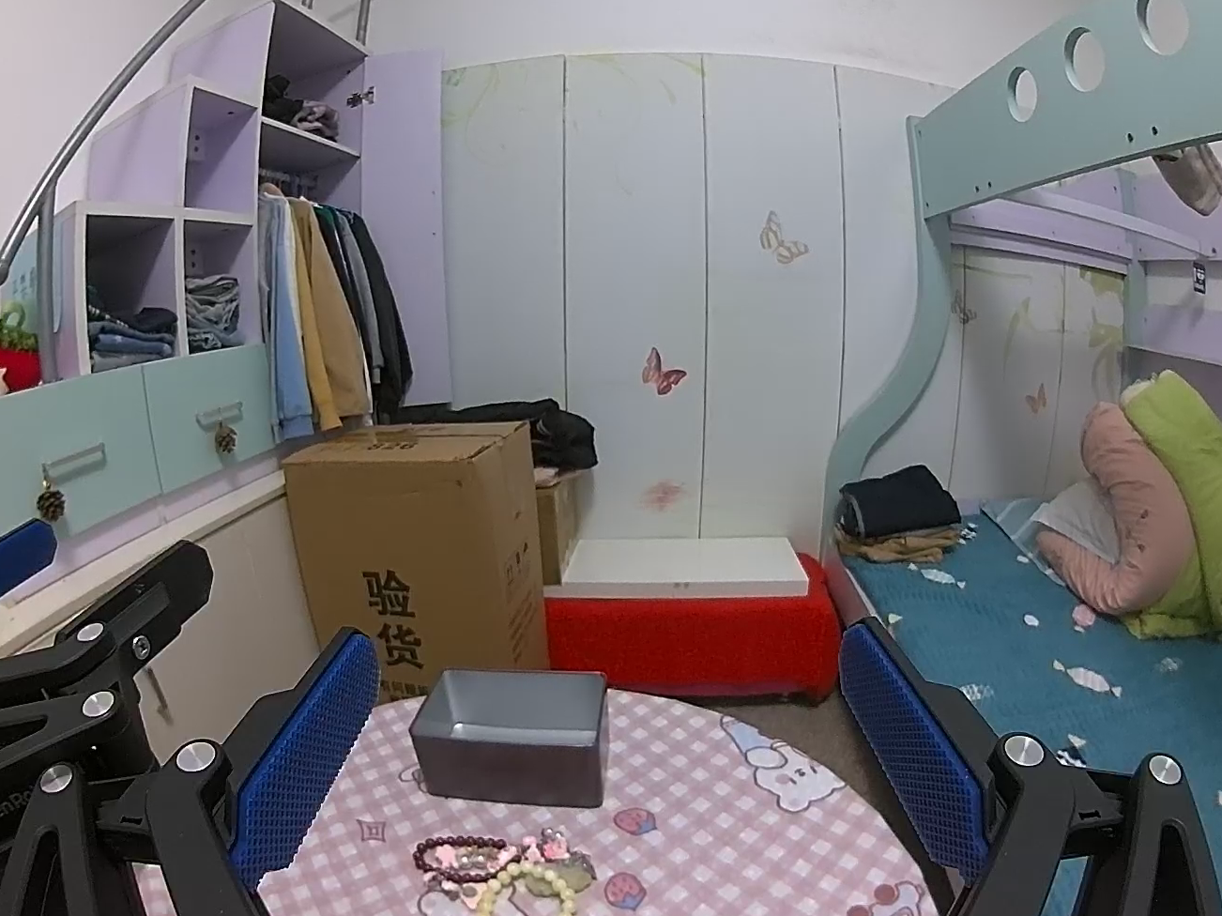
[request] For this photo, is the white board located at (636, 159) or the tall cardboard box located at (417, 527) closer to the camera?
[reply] the tall cardboard box
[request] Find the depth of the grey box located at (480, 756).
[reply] approximately 0.383 m
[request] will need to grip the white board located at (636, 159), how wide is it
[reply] approximately 0.392 m
